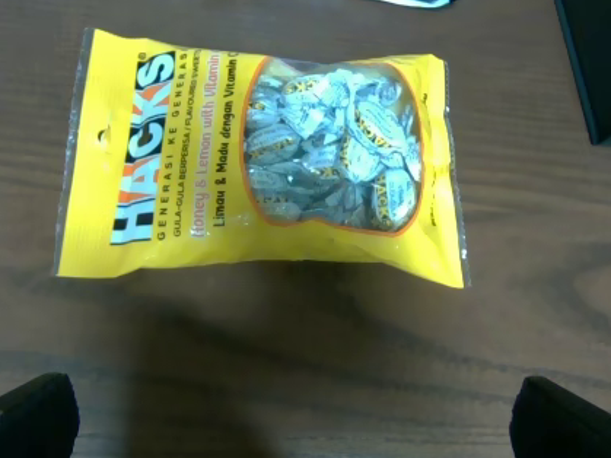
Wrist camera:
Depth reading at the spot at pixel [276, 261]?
The spot at pixel [276, 261] is at a depth of 20.8 centimeters.

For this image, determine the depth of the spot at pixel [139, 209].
The scene depth at the spot at pixel [139, 209] is 18.7 centimeters.

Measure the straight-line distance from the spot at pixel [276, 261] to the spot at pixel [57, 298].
The 3D distance between the spot at pixel [276, 261] and the spot at pixel [57, 298] comes to 9.2 centimeters.

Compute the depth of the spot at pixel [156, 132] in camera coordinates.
Relative to the camera, the spot at pixel [156, 132] sits at a depth of 19.6 centimeters.

